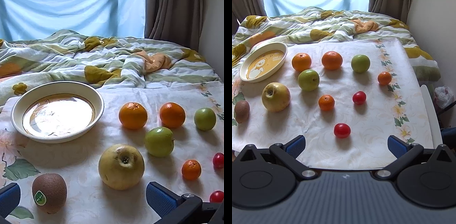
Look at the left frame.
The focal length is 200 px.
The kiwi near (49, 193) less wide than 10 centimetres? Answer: yes
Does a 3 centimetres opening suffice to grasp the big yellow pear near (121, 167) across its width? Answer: no
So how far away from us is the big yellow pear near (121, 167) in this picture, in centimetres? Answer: 27.1
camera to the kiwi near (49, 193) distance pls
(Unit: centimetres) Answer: 26.5
